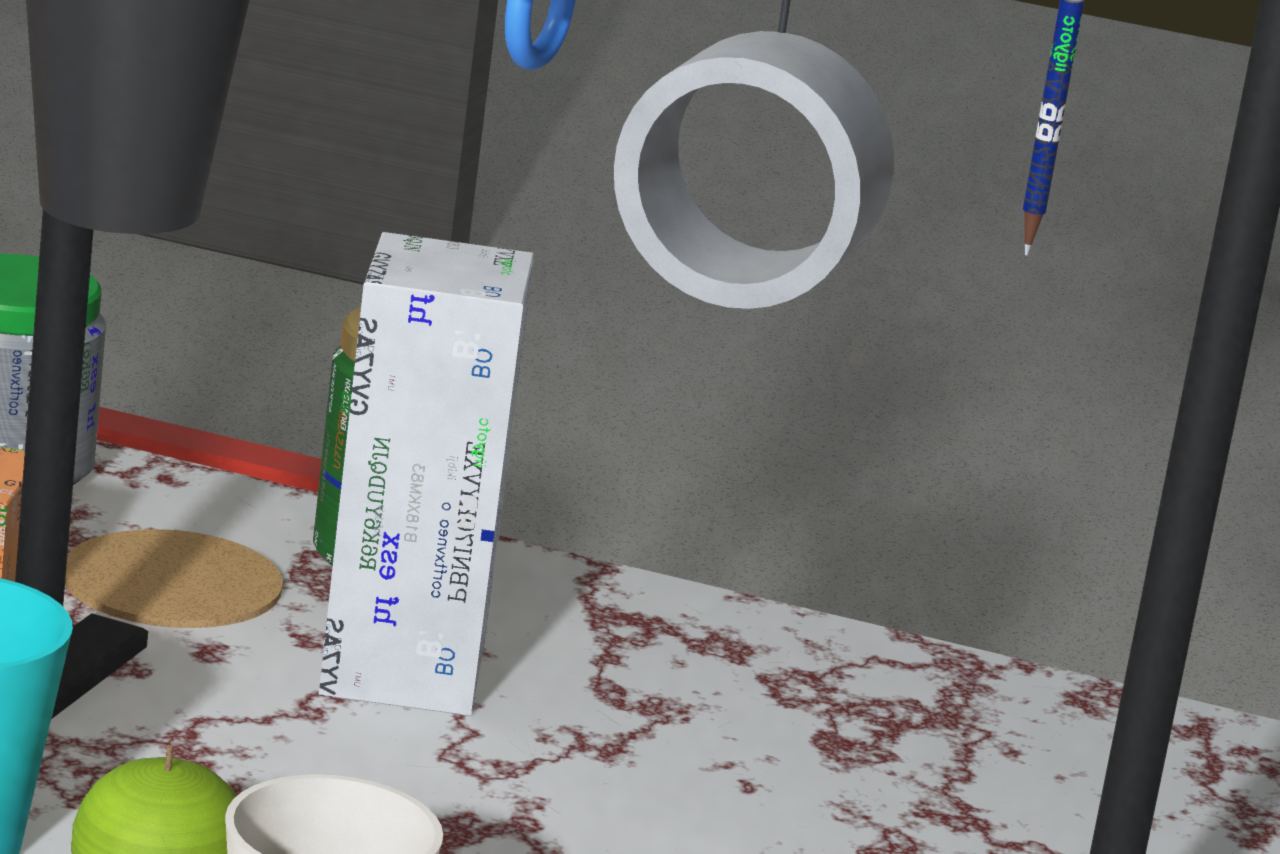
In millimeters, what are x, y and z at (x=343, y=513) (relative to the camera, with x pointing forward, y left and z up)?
(1538, 130, -38)

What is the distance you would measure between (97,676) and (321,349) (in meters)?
2.30

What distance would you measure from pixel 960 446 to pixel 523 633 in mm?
2192

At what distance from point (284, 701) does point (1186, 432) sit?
18.25 inches

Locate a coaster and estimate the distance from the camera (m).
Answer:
[172,578], 1.658 m

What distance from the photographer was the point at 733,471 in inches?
143.97

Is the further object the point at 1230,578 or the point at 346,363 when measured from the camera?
the point at 1230,578

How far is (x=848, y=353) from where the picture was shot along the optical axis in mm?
4053

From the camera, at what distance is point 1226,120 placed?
17.288 feet

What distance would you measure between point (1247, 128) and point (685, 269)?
212 mm

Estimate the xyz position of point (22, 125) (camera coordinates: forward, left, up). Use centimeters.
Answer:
(445.0, 78.5, 38.3)

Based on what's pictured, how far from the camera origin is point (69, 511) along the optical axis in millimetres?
1487

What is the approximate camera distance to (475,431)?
1.52m

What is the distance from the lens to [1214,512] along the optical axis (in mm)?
1308

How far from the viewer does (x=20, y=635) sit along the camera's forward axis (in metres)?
1.41

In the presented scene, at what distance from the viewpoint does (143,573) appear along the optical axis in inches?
65.31

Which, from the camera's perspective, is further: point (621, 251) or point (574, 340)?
point (621, 251)

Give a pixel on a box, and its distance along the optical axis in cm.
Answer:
(424, 472), 153.0 cm

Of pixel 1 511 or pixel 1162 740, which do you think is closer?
pixel 1162 740
